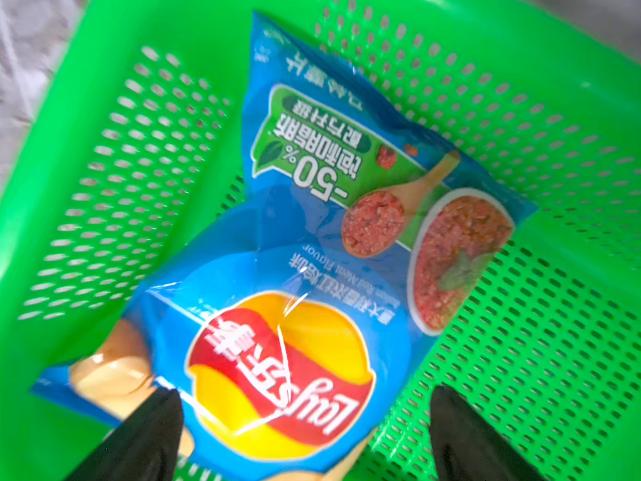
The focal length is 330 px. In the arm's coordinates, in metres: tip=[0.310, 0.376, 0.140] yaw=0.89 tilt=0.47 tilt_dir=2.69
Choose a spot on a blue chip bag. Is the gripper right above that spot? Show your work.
Blue chip bag: at (291, 321)
Where the gripper would land: (317, 352)
Error right in the image ≈ -0.010 m
Error up in the image ≈ 0.012 m
Image right, in the arm's axes = (cos(yaw), sin(yaw)) = (cos(0.89), sin(0.89)) = (0.629, 0.777)
Image up, in the arm's axes = (-sin(yaw), cos(yaw)) = (-0.777, 0.629)
Move = error right * image right + error up * image up = -0.010 * (0.629, 0.777) + 0.012 * (-0.777, 0.629) = (-0.016, 0.000) m
New position = tip + move = (0.310, 0.376) + (-0.016, 0.000) = (0.294, 0.376) m
Distance to move = sqrt((-0.016)^2 + 0.000^2) = 0.016 m
Lined up (within 0.02 m)? 0.016 < 0.02, so yes
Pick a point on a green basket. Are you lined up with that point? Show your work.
Green basket: at (607, 345)
Where the gripper would land: (317, 352)
Error right in the image ≈ 0.167 m
Error up in the image ≈ -0.019 m (measured parallel to the ground, though from here the point appears above the landing spot)
Image right, in the arm's axes = (cos(yaw), sin(yaw)) = (cos(0.89), sin(0.89)) = (0.629, 0.777)
Image up, in the arm's axes = (-sin(yaw), cos(yaw)) = (-0.777, 0.629)
Move = error right * image right + error up * image up = 0.167 * (0.629, 0.777) + (-0.019) * (-0.777, 0.629) = (0.120, 0.118) m
New position = tip + move = (0.310, 0.376) + (0.120, 0.118) = (0.430, 0.494) m
Distance to move = sqrt(0.120^2 + 0.118^2) = 0.168 m
Lined up (within 0.02 m)? 0.168 >= 0.02, so no
